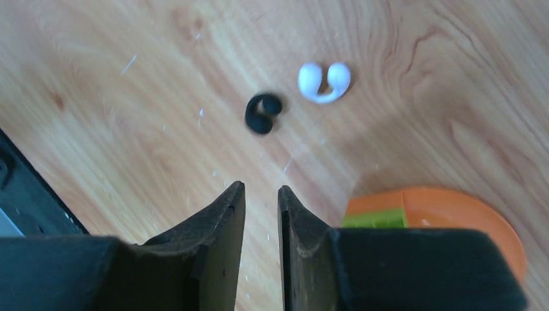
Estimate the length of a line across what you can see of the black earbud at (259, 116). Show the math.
Actual span ≈ 2.6 cm
Endpoints: (252, 130), (271, 94)
Span in the image = √((271 - 252)² + (130 - 94)²) = 41 px
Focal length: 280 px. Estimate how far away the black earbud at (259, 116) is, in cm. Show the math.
Distance = focal length · actual span / span in the image = 280 · 2.6 / 41 = 17.8 cm
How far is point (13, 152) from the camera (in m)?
0.33
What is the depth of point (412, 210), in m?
0.15
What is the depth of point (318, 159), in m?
0.18
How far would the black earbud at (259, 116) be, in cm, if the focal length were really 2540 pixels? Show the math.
Distance = focal length · actual span / span in the image = 2540 · 2.6 / 41 = 161.1 cm
